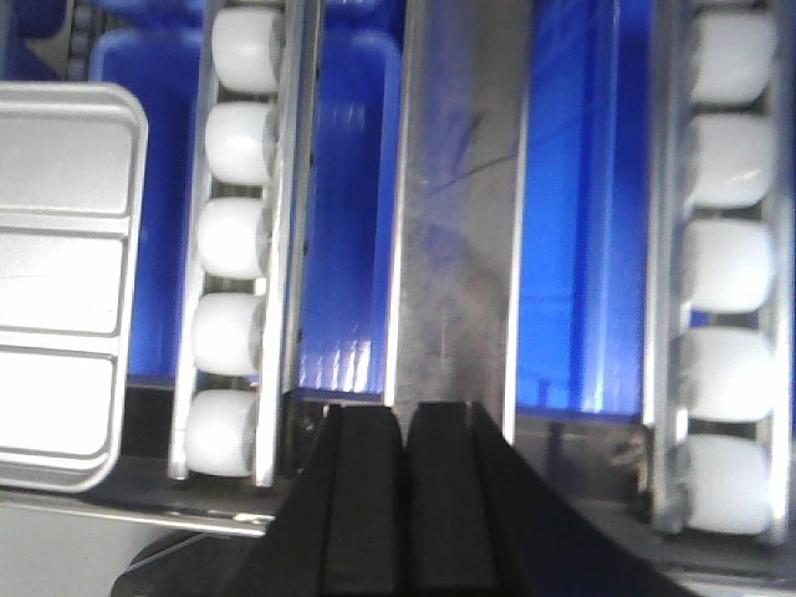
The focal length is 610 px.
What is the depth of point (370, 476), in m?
0.092
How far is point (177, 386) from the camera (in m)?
0.229
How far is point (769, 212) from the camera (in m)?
0.206
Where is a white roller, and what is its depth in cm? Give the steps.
Location: (219, 428)
Opposite edges: (217, 475), (222, 390)
Apparent span = √((222 − 217)² + (475 − 390)²) = 85 px
Physical span ≈ 3.0 cm
Depth = focal length × physical span ÷ apparent span = 610 × 3.0 ÷ 85 = 21.5 cm
